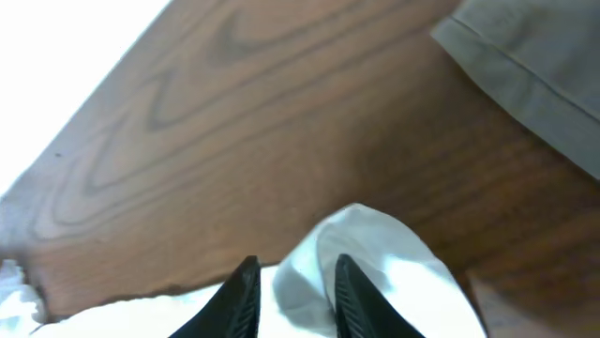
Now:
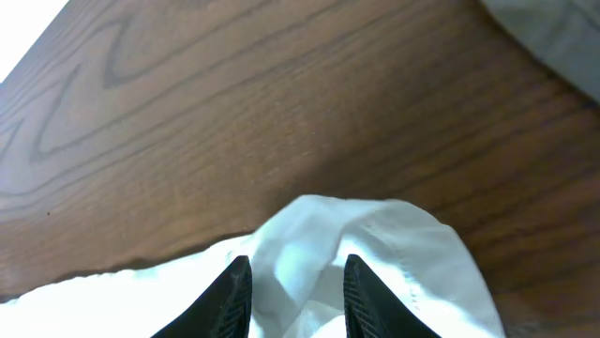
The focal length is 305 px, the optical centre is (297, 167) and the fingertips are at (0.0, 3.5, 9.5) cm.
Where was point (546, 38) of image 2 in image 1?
[516, 102]
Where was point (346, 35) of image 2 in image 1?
[353, 92]
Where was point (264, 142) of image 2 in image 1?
[283, 184]
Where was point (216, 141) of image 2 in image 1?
[242, 182]
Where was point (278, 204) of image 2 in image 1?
[297, 239]
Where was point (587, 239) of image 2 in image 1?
[567, 279]
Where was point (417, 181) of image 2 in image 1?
[417, 222]
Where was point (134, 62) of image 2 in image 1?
[174, 110]
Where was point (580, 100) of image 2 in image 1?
[554, 155]
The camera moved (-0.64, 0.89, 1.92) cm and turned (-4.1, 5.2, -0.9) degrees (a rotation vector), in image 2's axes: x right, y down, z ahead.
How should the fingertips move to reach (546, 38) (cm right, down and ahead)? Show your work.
Same point in image 1: (516, 102)
Lens distortion: small
Without the rotation = (516, 102) rotated by (4.1, -5.2, 0.9) degrees = (481, 86)
Disparity in x = 481 - 546 = -65 px
Pixels from centre = 481 - 297 = 184 px
Depth = (focal length * move right - pixels from centre * move ahead) / disparity = (305 * (-0.64) - 184 * 1.92) / (-65) = (-195.2 - 353.28) / (-65) = -548.48 / (-65) = 8.4 cm
Right of the camera = (x - centre x) * depth / focal length = (546 - 297) * 8.4 / 305 = 6.9 cm
Down from the camera = (y - centre y) * depth / focal length = (38 - 167) * 8.4 / 305 = -3.6 cm
Offset = (right, down, depth) - fingertips = (6.9, -3.6, 8.4) - (0.0, 3.5, 9.5) = (6.9, -7.1, -1.1) cm
Between the fingers? no
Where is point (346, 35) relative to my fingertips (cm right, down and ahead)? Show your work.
Same point in image 1: (353, 92)
Lens distortion: small
Without the rotation = (353, 92) rotated by (4.1, -5.2, 0.9) degrees = (327, 70)
Disparity in y = 70 - 35 = 35 px
Pixels from centre = 70 - 167 = -97 px
Depth = (focal length * move down - pixels from centre * move ahead) / disparity = (305 * 0.89 - (-97) * 1.92) / 35 = (271.45 - (-186.24)) / 35 = 457.69 / 35 = 13.1 cm
Right of the camera = (x - centre x) * depth / focal length = (346 - 297) * 13.1 / 305 = 2.1 cm
Down from the camera = (y - centre y) * depth / focal length = (35 - 167) * 13.1 / 305 = -5.7 cm
Offset = (right, down, depth) - fingertips = (2.1, -5.7, 13.1) - (0.0, 3.5, 9.5) = (2.1, -9.2, 3.6) cm
Between the fingers? no
